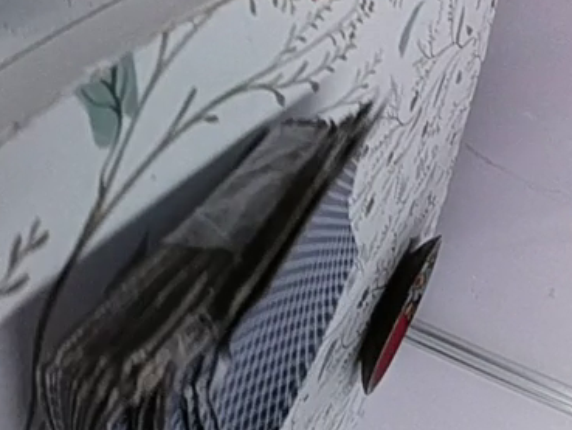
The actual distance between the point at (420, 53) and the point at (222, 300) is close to 18.9 cm.
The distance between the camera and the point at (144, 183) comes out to 9.3 cm.
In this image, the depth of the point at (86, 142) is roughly 7.6 cm.
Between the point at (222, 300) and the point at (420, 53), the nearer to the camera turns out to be the point at (222, 300).
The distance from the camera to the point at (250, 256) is 8.6 cm.
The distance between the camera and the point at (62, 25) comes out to 8.0 cm.
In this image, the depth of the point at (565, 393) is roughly 72.2 cm.
